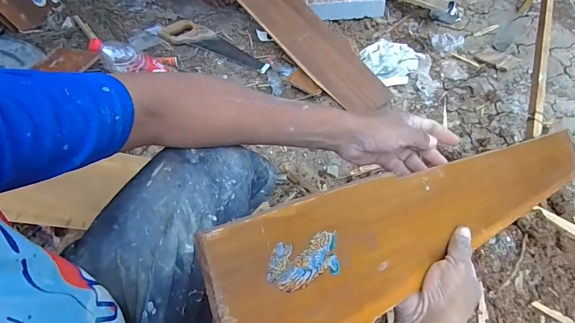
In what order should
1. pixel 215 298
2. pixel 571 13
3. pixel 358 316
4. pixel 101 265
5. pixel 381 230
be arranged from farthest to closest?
pixel 571 13
pixel 101 265
pixel 381 230
pixel 358 316
pixel 215 298

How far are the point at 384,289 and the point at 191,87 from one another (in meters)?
0.284

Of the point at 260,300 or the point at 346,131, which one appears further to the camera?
the point at 346,131

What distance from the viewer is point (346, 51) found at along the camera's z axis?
41.58 inches

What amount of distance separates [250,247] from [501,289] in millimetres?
627

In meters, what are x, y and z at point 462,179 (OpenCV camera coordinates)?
(0.218, 0.022, 0.406)

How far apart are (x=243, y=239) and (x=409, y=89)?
3.318 ft

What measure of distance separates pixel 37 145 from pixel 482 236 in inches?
19.22

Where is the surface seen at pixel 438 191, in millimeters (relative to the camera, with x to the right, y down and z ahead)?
(173, 34, 373)

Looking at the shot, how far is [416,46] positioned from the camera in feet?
3.942

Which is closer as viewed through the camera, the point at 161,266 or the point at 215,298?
the point at 215,298

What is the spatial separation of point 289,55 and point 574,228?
889 millimetres

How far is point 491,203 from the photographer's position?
0.444 m

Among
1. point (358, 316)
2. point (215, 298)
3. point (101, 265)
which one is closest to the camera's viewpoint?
point (215, 298)

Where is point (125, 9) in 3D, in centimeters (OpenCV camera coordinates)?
(-63.5, -59.5, 124.6)

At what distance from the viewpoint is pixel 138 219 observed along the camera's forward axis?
0.384m

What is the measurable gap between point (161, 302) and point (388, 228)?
0.247m

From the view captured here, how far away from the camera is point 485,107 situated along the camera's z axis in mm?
1000

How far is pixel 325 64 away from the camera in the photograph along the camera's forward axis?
106.1 cm

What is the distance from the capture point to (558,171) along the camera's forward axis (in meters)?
0.610

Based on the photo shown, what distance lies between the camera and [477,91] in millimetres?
1037

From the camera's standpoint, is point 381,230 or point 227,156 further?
point 227,156

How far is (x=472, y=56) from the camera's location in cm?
114.7
